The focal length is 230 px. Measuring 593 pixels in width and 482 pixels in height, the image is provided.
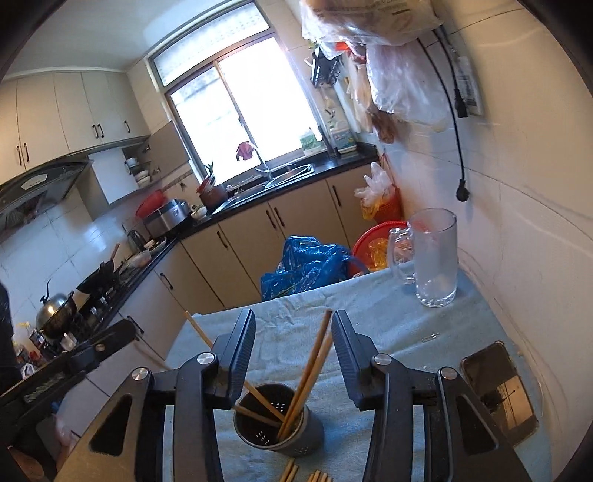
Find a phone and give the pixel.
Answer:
(499, 388)

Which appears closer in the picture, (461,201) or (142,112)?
(461,201)

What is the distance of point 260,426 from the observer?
214 millimetres

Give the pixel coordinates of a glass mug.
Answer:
[432,258]

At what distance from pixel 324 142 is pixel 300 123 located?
0.276 meters

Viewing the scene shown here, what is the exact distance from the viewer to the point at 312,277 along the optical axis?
0.667m

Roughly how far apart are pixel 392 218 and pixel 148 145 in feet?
6.925

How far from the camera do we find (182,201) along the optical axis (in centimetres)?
170.4

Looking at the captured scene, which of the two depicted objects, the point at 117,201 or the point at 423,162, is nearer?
the point at 423,162

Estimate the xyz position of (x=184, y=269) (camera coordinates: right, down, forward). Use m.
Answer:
(-0.763, 0.093, 1.486)

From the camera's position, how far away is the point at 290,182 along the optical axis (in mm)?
1303

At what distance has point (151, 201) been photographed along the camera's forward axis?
1.658 meters

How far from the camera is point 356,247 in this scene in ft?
2.705

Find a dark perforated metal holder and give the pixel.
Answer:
(279, 421)

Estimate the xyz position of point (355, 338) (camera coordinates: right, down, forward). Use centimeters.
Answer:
(2.8, 3.6, 9.2)

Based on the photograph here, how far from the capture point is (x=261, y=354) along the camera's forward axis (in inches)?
15.94

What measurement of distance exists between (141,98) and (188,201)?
3.896 ft

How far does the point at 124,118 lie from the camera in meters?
1.255

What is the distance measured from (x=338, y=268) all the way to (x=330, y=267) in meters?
0.040

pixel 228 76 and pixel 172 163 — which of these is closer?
pixel 228 76
